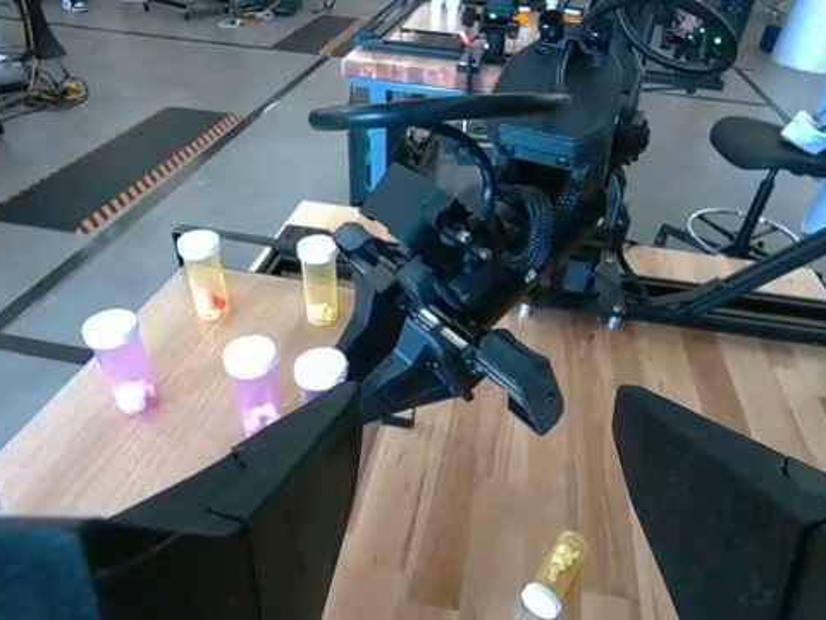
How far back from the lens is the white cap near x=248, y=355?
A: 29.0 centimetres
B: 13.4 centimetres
A
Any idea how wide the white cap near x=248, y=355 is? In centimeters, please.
2.8 centimetres
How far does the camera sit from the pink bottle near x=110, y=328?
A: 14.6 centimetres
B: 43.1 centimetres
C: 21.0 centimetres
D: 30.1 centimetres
D
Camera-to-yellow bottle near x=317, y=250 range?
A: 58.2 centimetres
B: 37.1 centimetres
B
